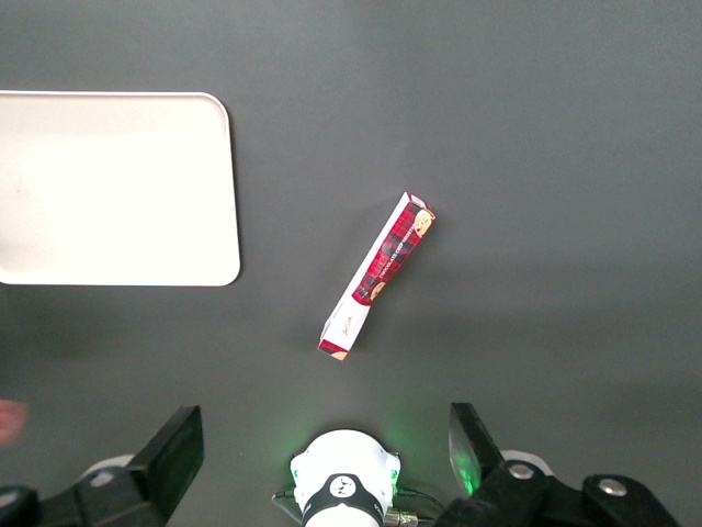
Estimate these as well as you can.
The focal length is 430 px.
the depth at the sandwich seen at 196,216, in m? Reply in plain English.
I'd need a view that shows the sandwich, and this one doesn't.

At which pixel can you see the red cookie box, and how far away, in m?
378,276, 0.550 m

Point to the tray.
111,187

